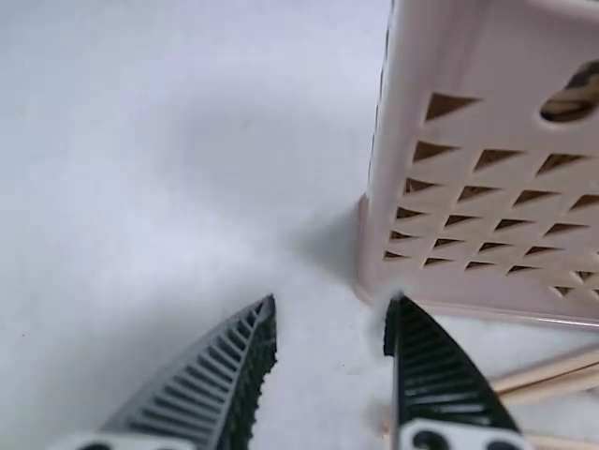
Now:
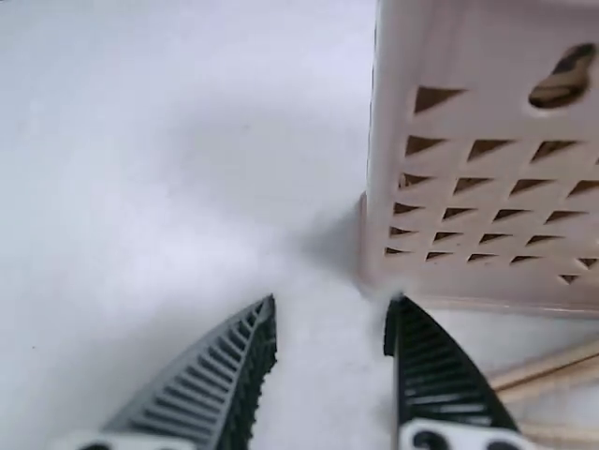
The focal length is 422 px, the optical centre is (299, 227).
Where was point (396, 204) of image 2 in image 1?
[399, 209]
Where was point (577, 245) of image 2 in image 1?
[575, 257]
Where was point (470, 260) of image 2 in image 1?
[468, 267]
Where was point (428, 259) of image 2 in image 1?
[426, 264]
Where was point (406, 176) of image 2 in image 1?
[410, 182]
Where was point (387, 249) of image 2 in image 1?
[386, 253]
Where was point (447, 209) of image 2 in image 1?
[450, 216]
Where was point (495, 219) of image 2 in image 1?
[496, 229]
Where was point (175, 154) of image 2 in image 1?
[175, 147]
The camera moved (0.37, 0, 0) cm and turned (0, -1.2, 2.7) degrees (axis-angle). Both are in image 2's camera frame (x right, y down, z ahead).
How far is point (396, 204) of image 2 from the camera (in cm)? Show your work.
In image 1: (399, 209)
Lens distortion: small
Without the rotation = (399, 209) rotated by (0, 1.2, -2.7) degrees = (407, 204)
Parallax in x = 407 - 396 = 11 px
Pixels from centre = 407 - 299 = 108 px
Depth = (focal length · move right - pixels from centre · move ahead) / parallax = (422 · 0.37 - 108 · 0) / 11 = (156.14 - 0) / 11 = 156.14 / 11 = 14.2 cm
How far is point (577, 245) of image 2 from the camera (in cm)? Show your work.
In image 1: (575, 257)
Lens distortion: small
Without the rotation = (575, 257) rotated by (0, 1.2, -2.7) degrees = (589, 244)
Parallax in x = 589 - 577 = 12 px
Pixels from centre = 589 - 299 = 290 px
Depth = (focal length · move right - pixels from centre · move ahead) / parallax = (422 · 0.37 - 290 · 0) / 12 = (156.14 - 0) / 12 = 156.14 / 12 = 13.0 cm
